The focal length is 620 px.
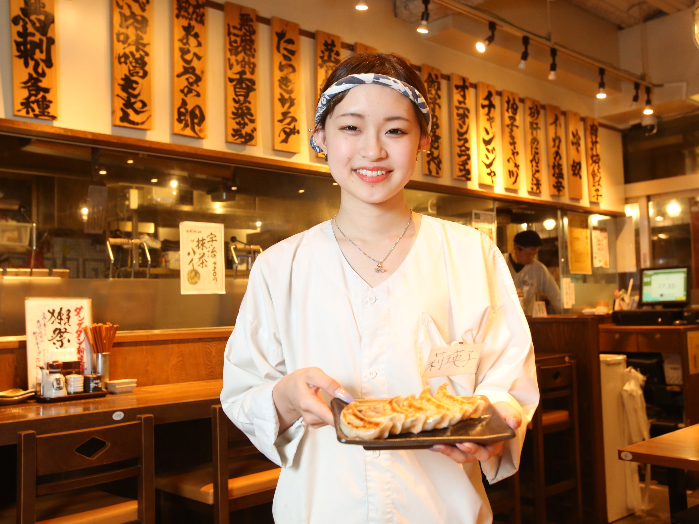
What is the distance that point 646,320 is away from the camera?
515 centimetres

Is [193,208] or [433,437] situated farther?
[193,208]

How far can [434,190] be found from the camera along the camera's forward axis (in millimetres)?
4446

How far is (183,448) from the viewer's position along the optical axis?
3146 millimetres

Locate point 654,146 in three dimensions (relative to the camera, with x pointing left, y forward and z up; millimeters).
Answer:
(-2956, 6008, 1119)

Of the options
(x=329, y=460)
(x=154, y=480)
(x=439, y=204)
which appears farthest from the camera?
(x=439, y=204)

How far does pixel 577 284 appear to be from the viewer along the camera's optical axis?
5603mm

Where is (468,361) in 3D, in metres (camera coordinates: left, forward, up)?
(-0.21, 1.09, -0.18)

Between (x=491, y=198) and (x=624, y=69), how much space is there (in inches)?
91.3

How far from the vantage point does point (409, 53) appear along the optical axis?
14.3 ft

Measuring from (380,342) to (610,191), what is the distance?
5.60m

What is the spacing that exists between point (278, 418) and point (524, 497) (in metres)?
2.91

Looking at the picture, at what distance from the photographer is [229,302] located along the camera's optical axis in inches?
137

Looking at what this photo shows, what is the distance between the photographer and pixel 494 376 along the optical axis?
111cm

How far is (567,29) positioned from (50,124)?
14.4ft

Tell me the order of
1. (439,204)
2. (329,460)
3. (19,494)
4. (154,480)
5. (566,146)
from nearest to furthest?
1. (329,460)
2. (19,494)
3. (154,480)
4. (439,204)
5. (566,146)

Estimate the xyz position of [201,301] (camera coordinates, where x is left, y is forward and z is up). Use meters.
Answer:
(0.81, 3.36, -0.22)

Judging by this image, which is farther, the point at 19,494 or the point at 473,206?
the point at 473,206

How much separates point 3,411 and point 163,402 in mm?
580

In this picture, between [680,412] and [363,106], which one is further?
[680,412]

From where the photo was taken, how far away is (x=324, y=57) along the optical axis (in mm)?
3794

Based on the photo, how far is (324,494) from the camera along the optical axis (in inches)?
42.9

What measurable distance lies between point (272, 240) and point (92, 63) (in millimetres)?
1357
